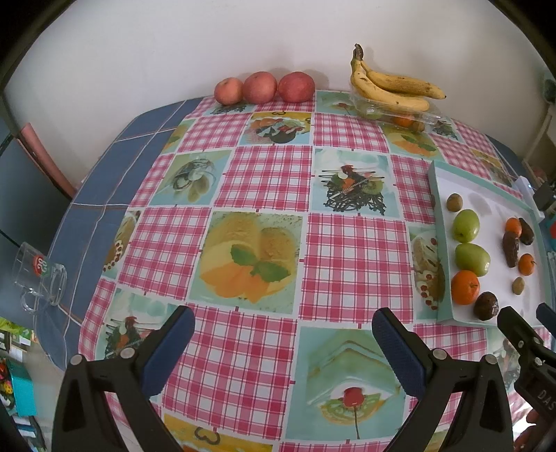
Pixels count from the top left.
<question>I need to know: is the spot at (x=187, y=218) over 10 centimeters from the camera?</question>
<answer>Yes</answer>
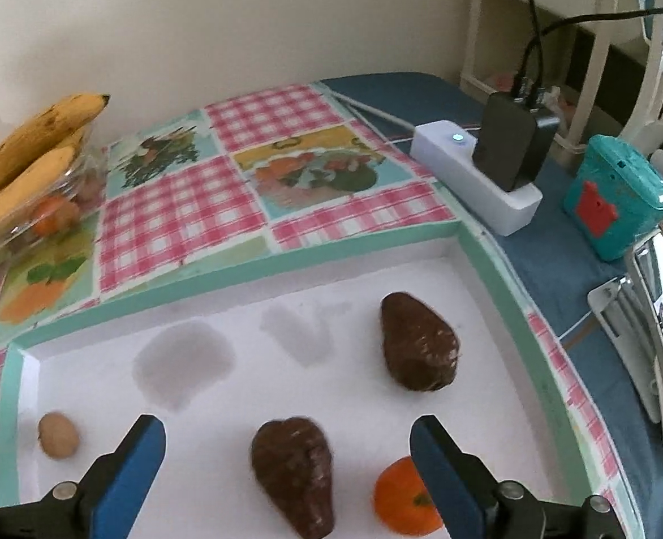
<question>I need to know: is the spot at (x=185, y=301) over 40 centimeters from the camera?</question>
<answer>No</answer>
